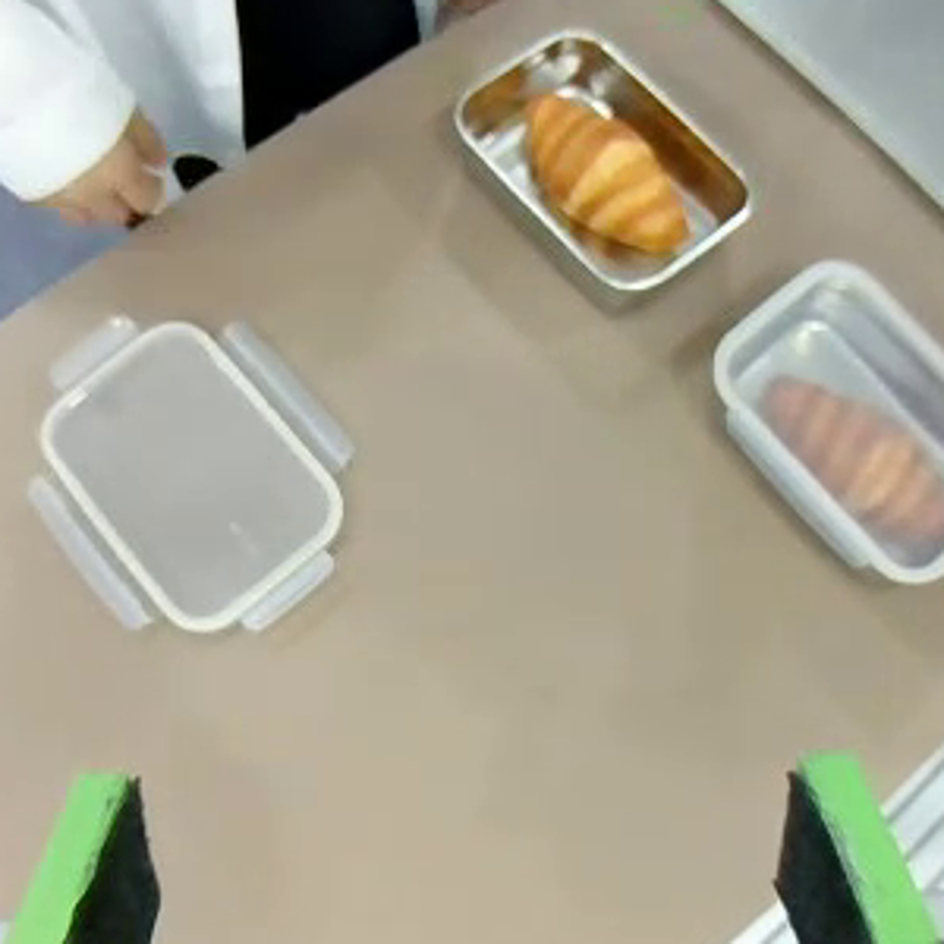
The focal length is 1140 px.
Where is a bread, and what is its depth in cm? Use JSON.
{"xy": [599, 174], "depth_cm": 71.3}
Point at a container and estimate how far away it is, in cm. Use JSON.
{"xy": [829, 331], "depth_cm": 72.4}
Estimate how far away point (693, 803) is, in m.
0.639
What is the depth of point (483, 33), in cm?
80.1
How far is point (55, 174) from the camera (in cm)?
64.8
